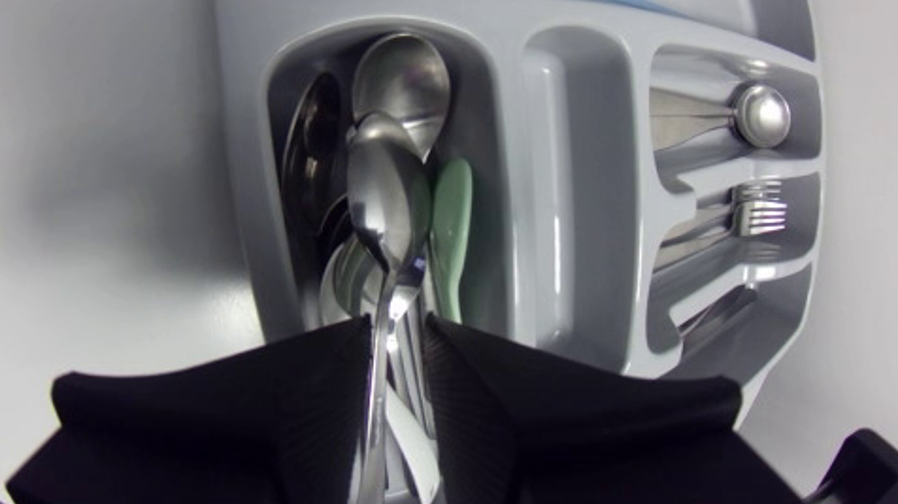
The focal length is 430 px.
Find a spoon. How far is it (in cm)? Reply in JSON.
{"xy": [389, 185], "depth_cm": 10.4}
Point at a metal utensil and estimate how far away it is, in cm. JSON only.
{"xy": [402, 76], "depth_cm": 10.4}
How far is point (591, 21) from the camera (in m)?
0.11
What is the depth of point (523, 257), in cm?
11.8
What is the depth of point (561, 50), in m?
0.13
